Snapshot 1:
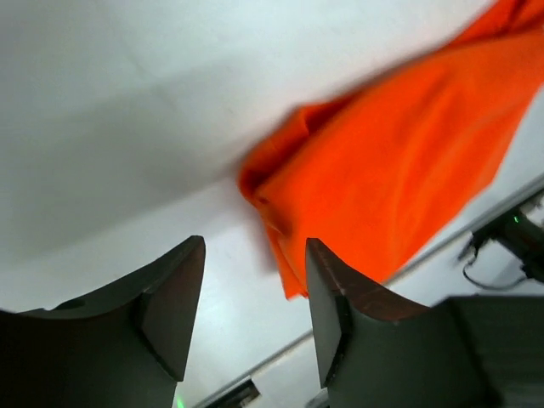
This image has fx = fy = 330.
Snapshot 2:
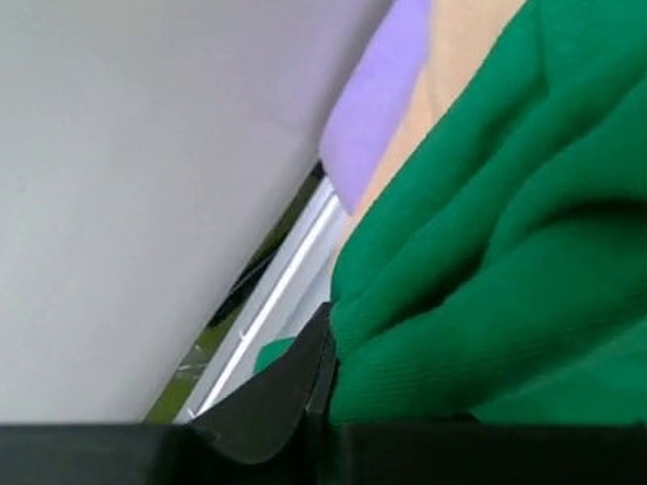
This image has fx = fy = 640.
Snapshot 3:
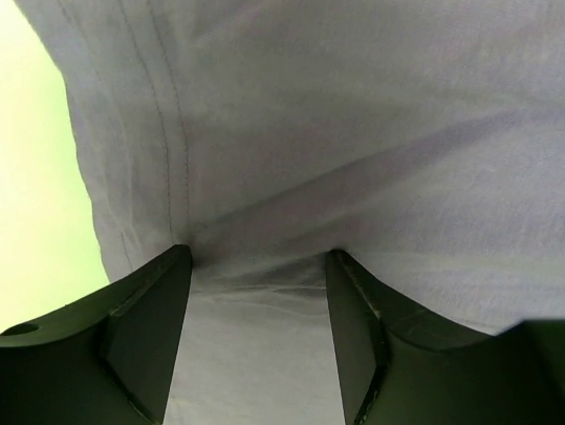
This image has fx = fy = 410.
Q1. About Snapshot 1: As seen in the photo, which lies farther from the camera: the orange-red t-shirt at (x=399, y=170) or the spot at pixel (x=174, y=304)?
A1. orange-red t-shirt at (x=399, y=170)

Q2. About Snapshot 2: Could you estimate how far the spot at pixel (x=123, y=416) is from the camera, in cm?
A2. 45.3

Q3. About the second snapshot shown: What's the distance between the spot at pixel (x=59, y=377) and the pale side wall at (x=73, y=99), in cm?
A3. 18.4

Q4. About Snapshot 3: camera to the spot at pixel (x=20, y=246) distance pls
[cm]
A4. 17.8

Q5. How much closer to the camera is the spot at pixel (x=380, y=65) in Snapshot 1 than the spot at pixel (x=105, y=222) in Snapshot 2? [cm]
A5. 13.0

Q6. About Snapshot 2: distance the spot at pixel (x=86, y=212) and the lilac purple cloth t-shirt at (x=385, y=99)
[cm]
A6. 15.5

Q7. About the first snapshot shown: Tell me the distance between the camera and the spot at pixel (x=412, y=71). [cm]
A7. 19.0

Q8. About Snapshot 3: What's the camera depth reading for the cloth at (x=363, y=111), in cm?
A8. 11.4

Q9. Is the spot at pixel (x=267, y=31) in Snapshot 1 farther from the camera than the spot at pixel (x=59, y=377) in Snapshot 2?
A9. No.

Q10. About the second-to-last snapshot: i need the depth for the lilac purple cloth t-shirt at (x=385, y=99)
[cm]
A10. 32.2

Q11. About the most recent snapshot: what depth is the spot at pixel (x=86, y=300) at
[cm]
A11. 9.3

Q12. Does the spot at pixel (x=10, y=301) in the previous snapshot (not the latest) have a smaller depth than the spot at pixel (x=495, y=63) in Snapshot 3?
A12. No.

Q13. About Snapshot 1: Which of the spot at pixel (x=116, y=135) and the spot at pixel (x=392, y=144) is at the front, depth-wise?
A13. spot at pixel (x=116, y=135)

